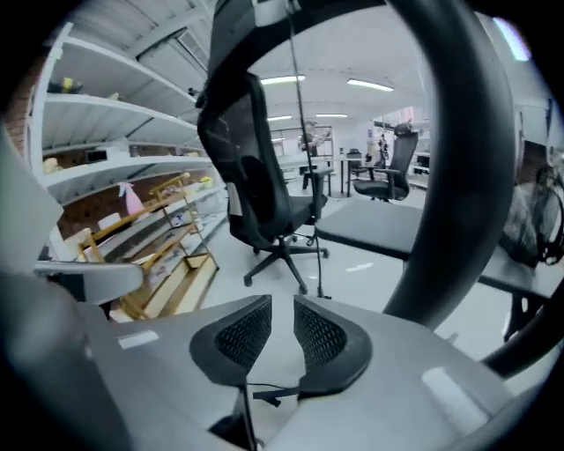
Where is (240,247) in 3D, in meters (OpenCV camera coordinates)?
(-0.437, 0.195, 1.340)

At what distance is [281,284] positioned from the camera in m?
0.846

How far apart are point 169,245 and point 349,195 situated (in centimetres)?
281.1

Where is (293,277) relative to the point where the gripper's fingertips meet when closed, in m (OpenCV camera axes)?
(0.087, 0.287, 0.791)

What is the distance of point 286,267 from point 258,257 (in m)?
0.292

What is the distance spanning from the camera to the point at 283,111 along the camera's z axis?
3.588 meters

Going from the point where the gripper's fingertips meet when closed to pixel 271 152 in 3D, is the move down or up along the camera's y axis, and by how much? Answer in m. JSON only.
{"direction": "up", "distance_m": 0.320}

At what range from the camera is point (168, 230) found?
83.6 centimetres

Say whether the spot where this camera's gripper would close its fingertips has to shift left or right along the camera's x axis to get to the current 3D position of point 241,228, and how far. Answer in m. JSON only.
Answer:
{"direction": "left", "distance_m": 0.195}

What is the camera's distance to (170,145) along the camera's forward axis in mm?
1427

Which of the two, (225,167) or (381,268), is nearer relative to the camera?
(225,167)

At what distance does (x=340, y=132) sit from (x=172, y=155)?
5309mm

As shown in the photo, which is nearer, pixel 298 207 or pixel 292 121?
pixel 298 207

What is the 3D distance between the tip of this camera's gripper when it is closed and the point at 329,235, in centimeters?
9.0

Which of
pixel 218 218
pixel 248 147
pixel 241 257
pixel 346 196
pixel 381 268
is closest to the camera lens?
pixel 248 147

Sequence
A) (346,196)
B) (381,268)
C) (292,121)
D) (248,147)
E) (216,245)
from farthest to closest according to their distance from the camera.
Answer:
(292,121) → (346,196) → (216,245) → (381,268) → (248,147)

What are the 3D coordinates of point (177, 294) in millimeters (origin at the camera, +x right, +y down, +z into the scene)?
(-751, 476, 756)

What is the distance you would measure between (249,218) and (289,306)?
0.533 m

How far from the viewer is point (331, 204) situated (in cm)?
215.8

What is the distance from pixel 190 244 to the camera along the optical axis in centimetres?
117.8

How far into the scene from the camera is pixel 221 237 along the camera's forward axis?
1.606 m

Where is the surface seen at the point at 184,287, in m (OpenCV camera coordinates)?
(-0.726, 0.441, 0.817)

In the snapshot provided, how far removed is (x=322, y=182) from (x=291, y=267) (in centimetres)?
52.0

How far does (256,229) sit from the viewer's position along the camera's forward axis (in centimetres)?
57.7

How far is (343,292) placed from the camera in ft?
2.340

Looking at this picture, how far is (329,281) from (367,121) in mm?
6014

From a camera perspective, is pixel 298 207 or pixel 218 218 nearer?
pixel 298 207
